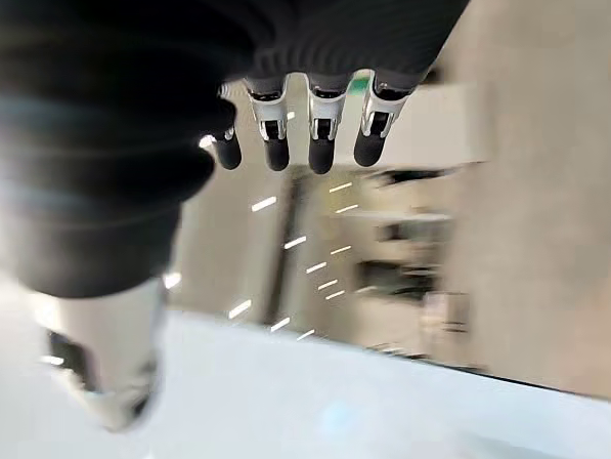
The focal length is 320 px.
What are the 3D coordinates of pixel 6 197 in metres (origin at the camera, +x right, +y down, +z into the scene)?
(-0.051, -0.006, 0.055)

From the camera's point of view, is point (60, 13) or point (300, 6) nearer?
point (60, 13)

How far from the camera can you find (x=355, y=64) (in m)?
0.083

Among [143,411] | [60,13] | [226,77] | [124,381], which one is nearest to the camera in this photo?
[60,13]

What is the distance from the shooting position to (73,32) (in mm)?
42

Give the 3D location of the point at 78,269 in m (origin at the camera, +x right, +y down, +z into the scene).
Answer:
(-0.048, 0.009, 0.067)

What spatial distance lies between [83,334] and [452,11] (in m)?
0.116

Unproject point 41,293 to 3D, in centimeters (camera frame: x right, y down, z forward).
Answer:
(-5.9, 1.4, 7.0)

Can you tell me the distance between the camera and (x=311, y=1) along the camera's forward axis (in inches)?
2.51

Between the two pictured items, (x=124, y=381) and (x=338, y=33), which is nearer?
(x=338, y=33)

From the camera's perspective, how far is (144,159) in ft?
0.184

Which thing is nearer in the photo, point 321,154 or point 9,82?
point 9,82

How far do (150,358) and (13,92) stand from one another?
10.4cm

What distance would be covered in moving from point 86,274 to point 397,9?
0.085 m

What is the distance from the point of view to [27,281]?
67 mm

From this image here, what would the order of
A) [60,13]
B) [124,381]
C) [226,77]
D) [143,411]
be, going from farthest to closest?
[143,411], [124,381], [226,77], [60,13]

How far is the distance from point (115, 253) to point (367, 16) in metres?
0.072

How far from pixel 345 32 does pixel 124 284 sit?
7.6 cm

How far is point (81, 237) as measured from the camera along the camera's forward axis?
2.40 inches

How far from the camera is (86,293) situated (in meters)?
0.073

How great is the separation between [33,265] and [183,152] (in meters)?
0.038

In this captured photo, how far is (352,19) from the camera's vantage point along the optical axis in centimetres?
6.9

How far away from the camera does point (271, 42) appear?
6.9 centimetres
